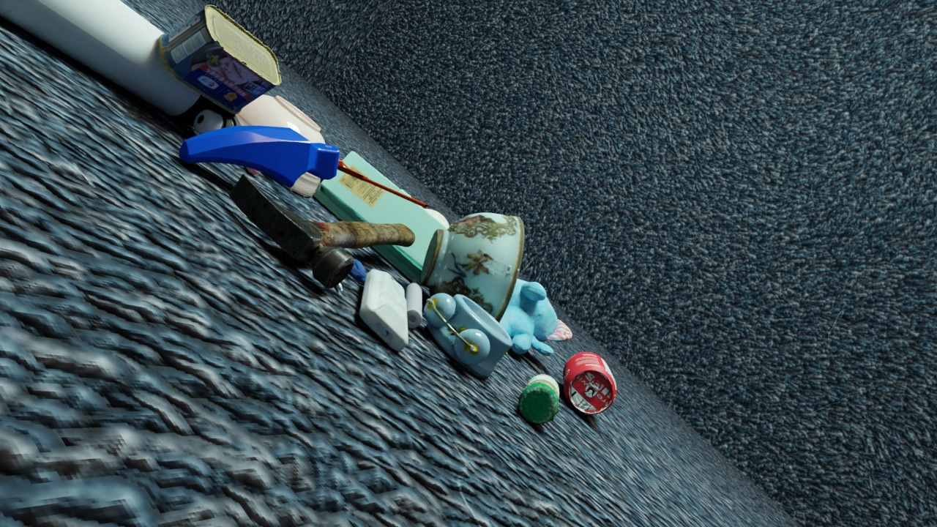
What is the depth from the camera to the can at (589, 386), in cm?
101.2
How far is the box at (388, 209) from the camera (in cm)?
90.3
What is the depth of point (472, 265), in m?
0.778
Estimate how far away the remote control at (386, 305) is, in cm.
61.6
